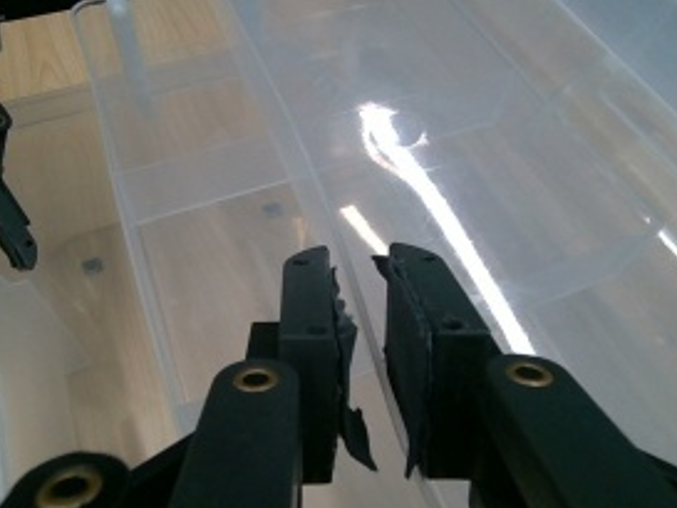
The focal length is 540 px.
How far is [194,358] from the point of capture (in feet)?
0.984

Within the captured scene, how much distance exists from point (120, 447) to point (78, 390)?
0.041 metres

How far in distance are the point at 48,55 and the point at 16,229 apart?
264mm

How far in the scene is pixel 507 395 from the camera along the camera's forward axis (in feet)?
0.217

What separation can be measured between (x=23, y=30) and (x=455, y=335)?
0.509m

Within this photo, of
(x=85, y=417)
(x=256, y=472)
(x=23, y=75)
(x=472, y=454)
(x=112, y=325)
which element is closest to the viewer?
(x=256, y=472)

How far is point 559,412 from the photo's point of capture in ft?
0.207

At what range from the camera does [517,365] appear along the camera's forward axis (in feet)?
0.238

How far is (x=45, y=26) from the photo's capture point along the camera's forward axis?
0.452m

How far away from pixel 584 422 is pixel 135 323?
290mm

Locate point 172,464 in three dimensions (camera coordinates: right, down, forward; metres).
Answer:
(-0.021, 0.026, 0.065)

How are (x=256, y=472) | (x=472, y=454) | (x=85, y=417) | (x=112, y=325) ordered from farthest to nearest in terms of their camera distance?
(x=112, y=325) > (x=85, y=417) > (x=472, y=454) > (x=256, y=472)

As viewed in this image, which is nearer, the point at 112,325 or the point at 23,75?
the point at 112,325

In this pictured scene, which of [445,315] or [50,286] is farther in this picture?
[50,286]

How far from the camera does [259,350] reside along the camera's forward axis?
86 mm

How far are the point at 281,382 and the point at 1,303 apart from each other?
0.196 metres

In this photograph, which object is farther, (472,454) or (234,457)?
(472,454)

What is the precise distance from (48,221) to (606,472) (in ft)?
1.162

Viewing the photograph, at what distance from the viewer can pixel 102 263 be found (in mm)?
331

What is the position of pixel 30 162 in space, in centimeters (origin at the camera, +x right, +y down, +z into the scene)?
(-16.9, -5.0, 28.7)

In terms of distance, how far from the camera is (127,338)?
0.305 metres

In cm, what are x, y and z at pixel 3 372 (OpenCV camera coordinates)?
(-13.3, 4.7, 20.8)

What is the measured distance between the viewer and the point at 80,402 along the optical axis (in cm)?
28.2
